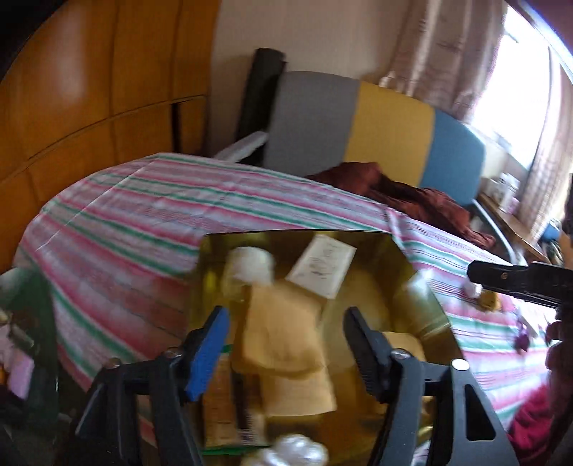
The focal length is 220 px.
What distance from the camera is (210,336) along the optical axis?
89mm

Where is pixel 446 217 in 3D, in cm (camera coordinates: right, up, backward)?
(49.3, 10.2, -53.5)

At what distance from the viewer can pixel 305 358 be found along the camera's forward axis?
5.14 inches

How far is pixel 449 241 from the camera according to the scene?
44.8 cm

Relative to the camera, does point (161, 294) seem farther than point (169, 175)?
No

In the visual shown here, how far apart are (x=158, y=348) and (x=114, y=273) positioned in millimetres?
150

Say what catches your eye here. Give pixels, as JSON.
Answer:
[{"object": "yellow sponge", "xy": [283, 330]}]

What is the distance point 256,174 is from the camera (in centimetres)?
53.4

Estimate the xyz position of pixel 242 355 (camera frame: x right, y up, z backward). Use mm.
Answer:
(-26, -64, -123)

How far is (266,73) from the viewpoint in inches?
33.36

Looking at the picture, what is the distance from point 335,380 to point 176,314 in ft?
0.64

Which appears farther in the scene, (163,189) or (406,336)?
(163,189)

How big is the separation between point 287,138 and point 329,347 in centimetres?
95.4

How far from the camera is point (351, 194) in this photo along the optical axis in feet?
1.70

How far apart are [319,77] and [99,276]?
43.17 inches

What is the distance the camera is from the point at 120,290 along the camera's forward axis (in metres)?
0.24

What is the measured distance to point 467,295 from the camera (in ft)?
1.01

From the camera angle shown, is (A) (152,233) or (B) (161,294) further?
(A) (152,233)
